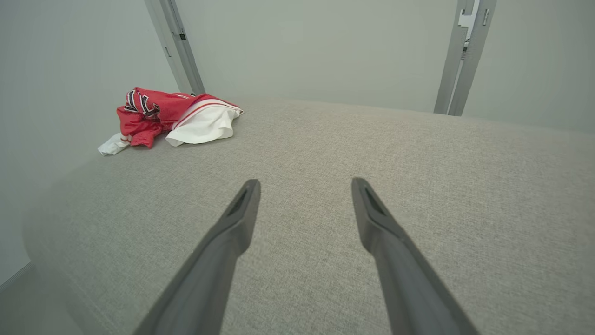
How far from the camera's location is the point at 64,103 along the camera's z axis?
2.031ft

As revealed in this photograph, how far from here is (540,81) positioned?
513 millimetres

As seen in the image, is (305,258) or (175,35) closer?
(305,258)

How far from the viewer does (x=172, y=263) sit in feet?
0.730

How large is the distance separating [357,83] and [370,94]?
5.5 centimetres

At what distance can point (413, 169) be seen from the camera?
10.46 inches

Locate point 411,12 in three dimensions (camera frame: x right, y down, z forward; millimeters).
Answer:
(287, -390, 564)

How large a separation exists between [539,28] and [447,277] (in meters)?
0.639

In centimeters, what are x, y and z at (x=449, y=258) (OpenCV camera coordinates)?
(12.2, 7.3, 18.1)

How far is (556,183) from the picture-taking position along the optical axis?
0.742 ft

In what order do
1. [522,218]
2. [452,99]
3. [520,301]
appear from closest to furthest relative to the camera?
[520,301] → [522,218] → [452,99]

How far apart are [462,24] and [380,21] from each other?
0.636ft

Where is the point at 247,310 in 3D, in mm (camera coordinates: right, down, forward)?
(-39, 113, 180)

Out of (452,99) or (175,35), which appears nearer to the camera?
(452,99)

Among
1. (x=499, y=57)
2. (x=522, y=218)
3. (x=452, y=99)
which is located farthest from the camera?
(x=452, y=99)

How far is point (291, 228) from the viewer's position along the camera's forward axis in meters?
0.226

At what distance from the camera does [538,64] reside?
49.9cm

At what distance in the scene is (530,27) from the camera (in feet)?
1.551

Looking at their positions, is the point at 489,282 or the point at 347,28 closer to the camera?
the point at 489,282

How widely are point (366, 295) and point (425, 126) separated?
28.1 cm

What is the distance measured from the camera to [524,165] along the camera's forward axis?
25.2 centimetres

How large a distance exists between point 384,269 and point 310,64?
791mm

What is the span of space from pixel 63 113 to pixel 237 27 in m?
0.602
